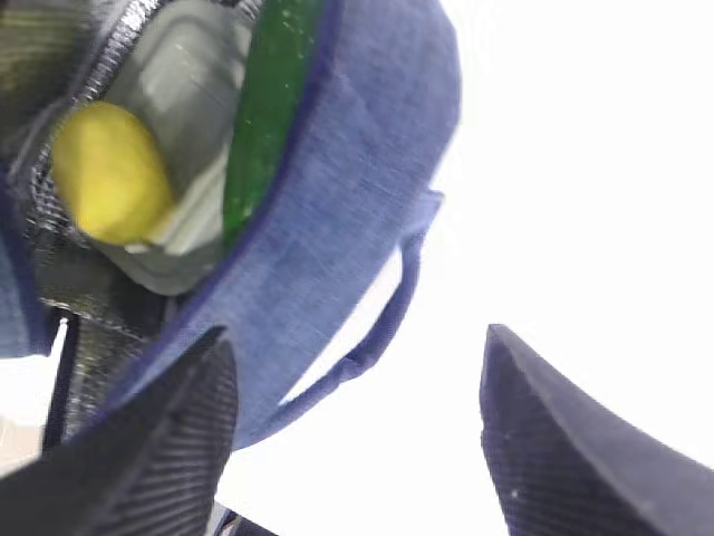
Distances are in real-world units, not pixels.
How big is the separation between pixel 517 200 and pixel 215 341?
0.24 m

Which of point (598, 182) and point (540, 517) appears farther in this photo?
point (598, 182)

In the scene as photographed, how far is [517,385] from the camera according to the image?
9.5cm

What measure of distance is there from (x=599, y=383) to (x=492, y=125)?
6.15 inches

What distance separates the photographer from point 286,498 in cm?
37.4

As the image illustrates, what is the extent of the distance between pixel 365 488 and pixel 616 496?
32.1 cm

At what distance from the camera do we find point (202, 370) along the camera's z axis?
0.10m

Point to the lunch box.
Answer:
(184, 101)

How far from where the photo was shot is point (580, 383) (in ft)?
1.02

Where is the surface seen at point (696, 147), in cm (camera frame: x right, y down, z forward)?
(17.2, -5.1, 28.1)

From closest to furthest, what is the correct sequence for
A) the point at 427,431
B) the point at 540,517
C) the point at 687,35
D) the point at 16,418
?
1. the point at 540,517
2. the point at 687,35
3. the point at 427,431
4. the point at 16,418

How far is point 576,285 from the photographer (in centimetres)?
30.6

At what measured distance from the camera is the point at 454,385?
33.1cm

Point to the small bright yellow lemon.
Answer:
[109, 172]

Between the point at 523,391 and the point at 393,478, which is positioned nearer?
the point at 523,391

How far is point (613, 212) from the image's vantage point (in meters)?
0.30

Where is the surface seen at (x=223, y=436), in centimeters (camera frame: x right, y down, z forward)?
(-2.7, 3.8, 11.0)

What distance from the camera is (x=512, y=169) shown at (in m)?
0.31

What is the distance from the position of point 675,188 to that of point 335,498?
0.28 metres

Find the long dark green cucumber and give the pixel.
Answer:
(269, 106)
